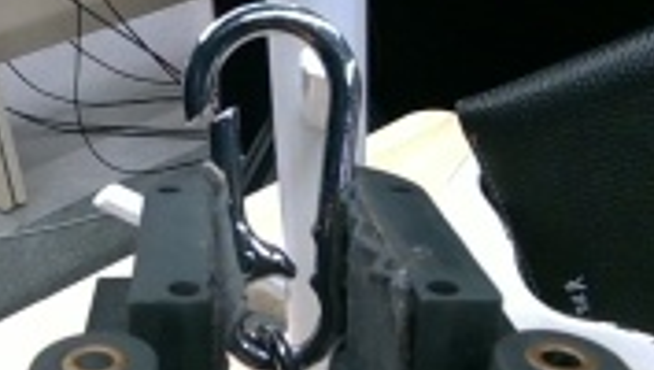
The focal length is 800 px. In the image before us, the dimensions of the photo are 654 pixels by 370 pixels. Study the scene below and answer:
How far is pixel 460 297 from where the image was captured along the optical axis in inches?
3.04

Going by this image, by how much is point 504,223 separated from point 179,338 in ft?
0.74

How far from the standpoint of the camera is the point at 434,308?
0.08 metres

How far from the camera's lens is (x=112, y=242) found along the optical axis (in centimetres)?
149.8

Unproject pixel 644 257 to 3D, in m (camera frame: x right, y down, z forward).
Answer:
(0.101, 0.023, 0.276)

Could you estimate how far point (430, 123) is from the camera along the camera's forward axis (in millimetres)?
571

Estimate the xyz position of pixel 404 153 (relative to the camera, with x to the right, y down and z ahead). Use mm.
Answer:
(48, -20, 532)

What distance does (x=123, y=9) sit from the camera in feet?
5.08

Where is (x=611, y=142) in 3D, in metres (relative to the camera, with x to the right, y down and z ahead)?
(0.089, -0.014, 0.271)

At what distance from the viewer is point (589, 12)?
100.5 centimetres

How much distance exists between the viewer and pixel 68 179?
167.2 cm

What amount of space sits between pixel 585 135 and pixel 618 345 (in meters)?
0.07

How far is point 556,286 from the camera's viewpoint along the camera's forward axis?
0.934ft

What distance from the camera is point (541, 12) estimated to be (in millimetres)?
1042
